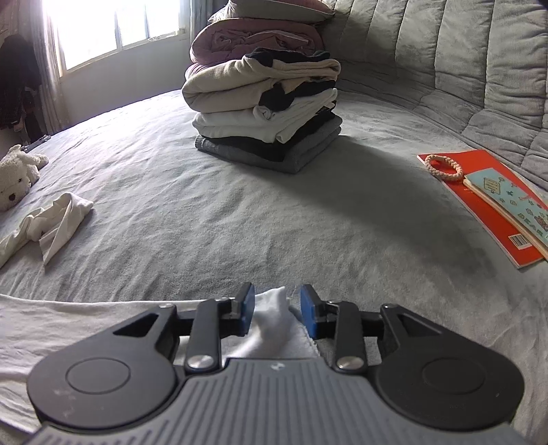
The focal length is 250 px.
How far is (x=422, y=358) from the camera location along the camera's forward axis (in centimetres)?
5.1

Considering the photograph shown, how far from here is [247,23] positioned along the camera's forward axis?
0.710m

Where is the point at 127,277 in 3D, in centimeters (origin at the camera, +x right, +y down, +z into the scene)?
(-12.9, 4.4, 19.3)

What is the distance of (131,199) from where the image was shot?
0.997 feet

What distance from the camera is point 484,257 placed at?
175mm

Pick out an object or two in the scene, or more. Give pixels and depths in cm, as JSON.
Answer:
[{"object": "cloth", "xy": [274, 308], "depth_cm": 14.7}]

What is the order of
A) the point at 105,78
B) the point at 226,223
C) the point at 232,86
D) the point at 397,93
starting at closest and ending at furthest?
1. the point at 226,223
2. the point at 232,86
3. the point at 397,93
4. the point at 105,78

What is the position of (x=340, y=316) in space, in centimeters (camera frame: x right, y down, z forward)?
(2.2, 3.0, 8.2)

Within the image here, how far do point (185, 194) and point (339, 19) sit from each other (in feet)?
2.972

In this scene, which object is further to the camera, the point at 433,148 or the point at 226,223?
the point at 433,148

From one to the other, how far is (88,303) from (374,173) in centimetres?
34.2

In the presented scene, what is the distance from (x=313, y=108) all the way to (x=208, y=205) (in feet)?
0.626

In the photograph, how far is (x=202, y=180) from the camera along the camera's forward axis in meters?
0.321

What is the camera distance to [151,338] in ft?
0.197

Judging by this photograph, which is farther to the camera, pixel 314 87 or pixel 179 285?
pixel 314 87

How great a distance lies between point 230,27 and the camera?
703mm

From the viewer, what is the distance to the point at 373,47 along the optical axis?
0.581m

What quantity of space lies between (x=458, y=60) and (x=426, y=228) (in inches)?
18.10
